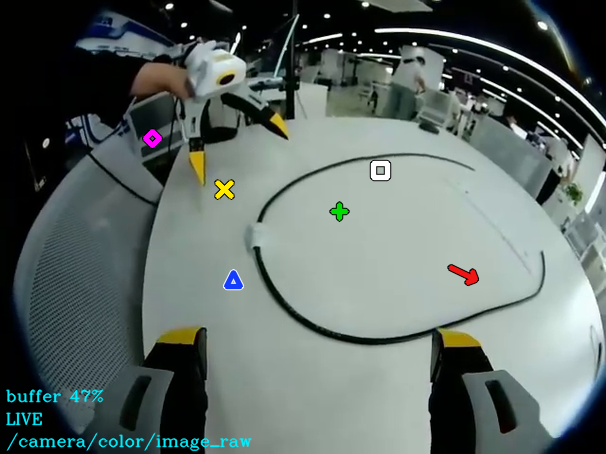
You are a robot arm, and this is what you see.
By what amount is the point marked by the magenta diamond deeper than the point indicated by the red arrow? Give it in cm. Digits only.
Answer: 97.8
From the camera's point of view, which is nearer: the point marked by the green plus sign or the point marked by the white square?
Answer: point marked by the green plus sign
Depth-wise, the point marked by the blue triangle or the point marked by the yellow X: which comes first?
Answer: point marked by the blue triangle
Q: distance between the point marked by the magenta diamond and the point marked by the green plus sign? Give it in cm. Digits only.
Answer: 182.3
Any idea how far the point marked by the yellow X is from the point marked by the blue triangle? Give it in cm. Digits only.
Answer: 17.9
